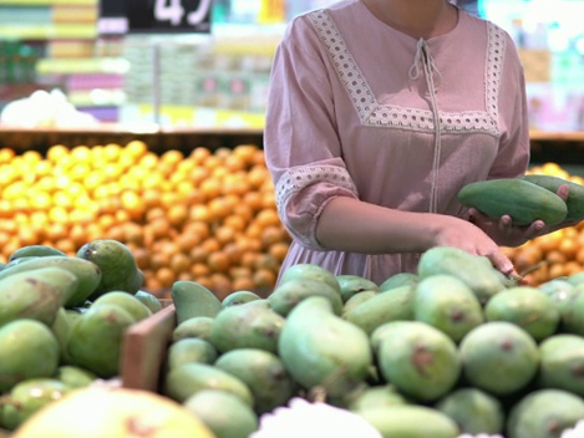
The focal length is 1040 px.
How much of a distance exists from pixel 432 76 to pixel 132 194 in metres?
2.26

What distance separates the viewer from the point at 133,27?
14.5ft

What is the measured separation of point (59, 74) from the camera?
785 centimetres

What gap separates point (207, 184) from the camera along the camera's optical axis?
4.22 metres

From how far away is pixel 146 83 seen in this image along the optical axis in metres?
6.94

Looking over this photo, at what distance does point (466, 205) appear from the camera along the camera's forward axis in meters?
2.18

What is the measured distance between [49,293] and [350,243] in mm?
814

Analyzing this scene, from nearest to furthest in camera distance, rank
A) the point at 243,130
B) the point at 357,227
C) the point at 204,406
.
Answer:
the point at 204,406 < the point at 357,227 < the point at 243,130

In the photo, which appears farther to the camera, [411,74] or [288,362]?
[411,74]

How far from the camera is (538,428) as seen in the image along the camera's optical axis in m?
1.18

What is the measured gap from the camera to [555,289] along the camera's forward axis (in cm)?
138

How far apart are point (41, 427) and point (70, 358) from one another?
1.27 feet

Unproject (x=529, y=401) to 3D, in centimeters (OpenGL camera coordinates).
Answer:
(28, -21, -121)

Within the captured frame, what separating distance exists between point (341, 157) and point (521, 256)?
218 centimetres

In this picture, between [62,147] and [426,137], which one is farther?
[62,147]

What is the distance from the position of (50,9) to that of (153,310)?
7314mm

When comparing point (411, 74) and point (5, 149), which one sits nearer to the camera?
point (411, 74)

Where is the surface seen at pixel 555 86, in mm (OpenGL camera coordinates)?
(1501, 754, -5915)

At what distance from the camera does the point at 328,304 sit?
52.9 inches

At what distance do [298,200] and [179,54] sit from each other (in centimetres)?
470

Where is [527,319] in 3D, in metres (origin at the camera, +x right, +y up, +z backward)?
(0.29, -0.12, -1.26)

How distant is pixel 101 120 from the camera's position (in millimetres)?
7830

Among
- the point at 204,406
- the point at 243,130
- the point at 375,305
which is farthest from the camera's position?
the point at 243,130
